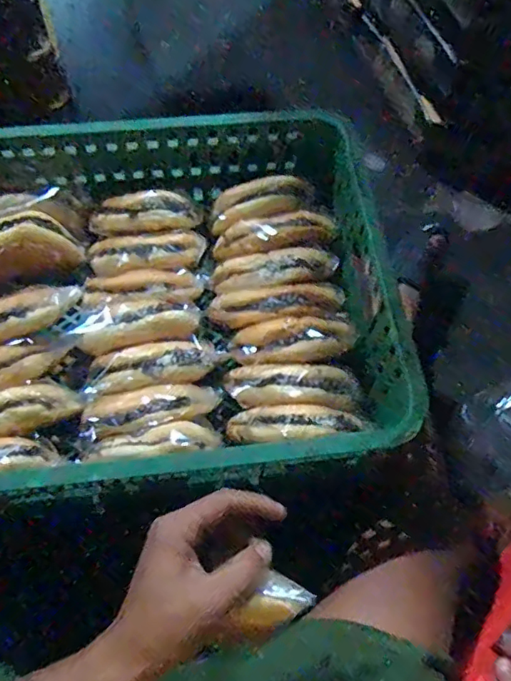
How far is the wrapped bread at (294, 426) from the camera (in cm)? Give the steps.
Edge pixels: (225, 432), (363, 422)
Physical span ≈ 14.3 cm
Span in the image = √((363 − 225)² + (432 − 422)²) = 138 px
Focal length ≈ 550 px
Depth = focal length × physical span ÷ span in the image = 550 × 14.3 ÷ 138 = 57.0 cm
